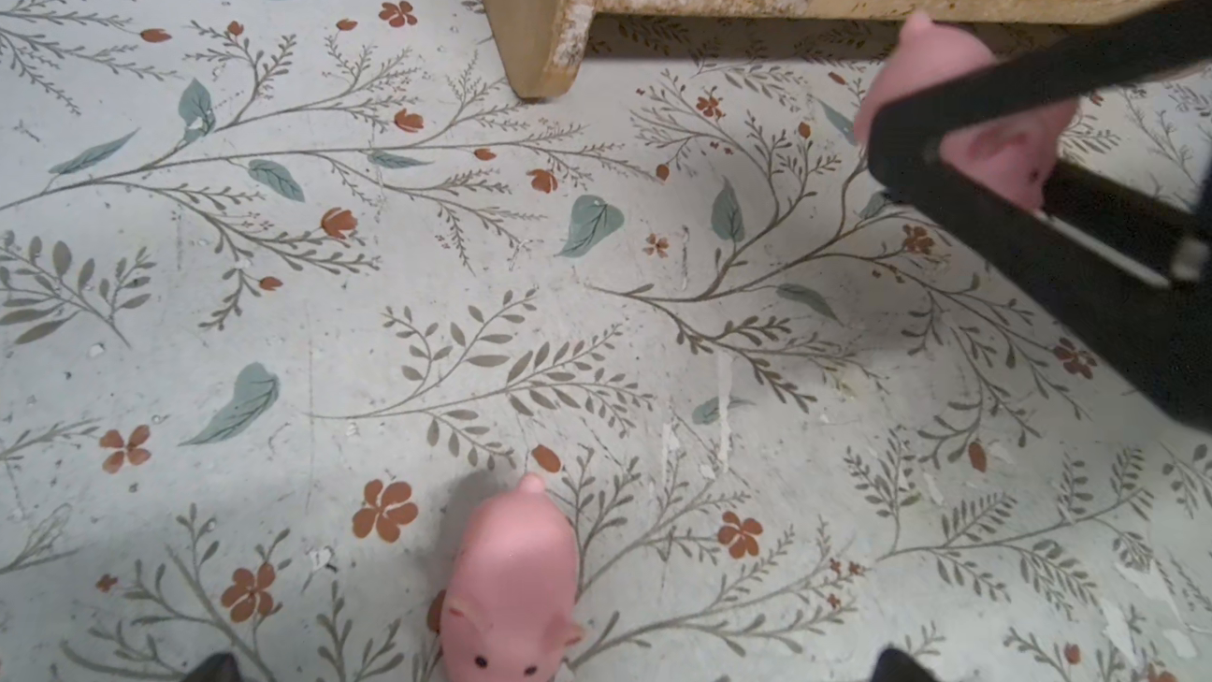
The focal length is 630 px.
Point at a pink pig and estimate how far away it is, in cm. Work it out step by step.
Position in the image: (508, 606)
Edge pixels: (445, 596), (575, 590)
Span in pixels = sqrt((575 - 445)^2 + (596 - 590)^2) = 130 px
True span ≈ 3.0 cm
Distance = focal length * true span / span in pixels = 630 * 3.0 / 130 = 14.5 cm
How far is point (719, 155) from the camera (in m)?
0.273
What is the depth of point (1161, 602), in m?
0.213
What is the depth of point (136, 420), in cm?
16.9
